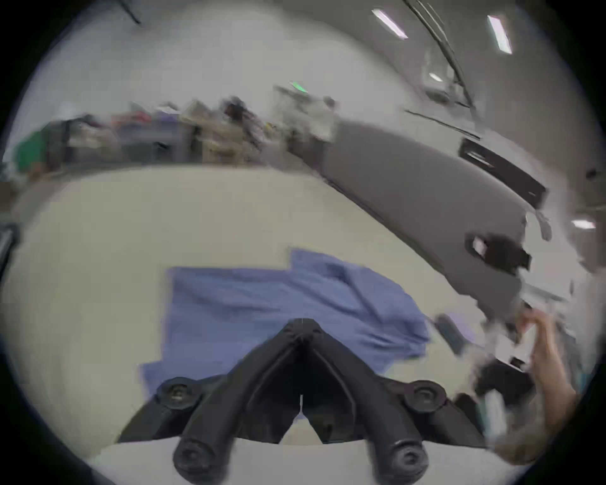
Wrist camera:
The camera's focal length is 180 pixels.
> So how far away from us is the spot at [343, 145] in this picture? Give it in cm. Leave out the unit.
120.4
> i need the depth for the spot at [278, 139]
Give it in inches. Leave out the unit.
108.7
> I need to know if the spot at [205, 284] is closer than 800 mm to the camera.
Yes
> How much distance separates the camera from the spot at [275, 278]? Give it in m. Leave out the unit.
0.458
